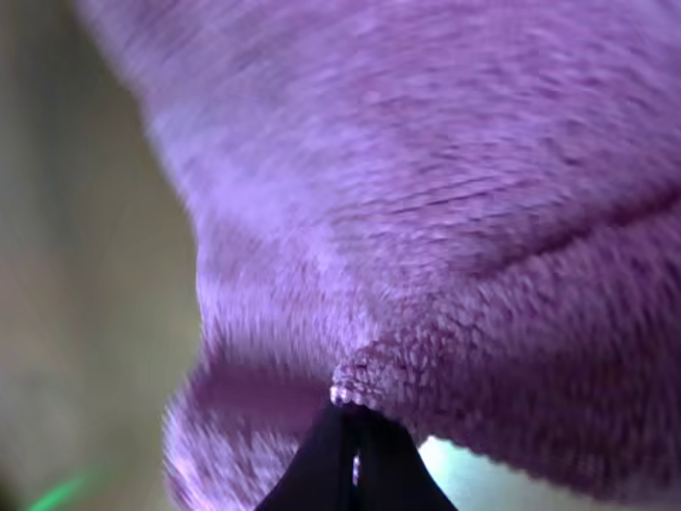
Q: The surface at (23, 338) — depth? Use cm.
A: 25.9 centimeters
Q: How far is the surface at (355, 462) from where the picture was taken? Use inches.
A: 2.6 inches
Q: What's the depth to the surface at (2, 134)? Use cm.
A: 22.8 centimeters
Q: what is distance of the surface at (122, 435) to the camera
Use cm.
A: 21.4 centimeters
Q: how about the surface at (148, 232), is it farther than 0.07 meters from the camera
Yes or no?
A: yes
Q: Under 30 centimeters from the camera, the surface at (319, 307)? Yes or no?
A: yes
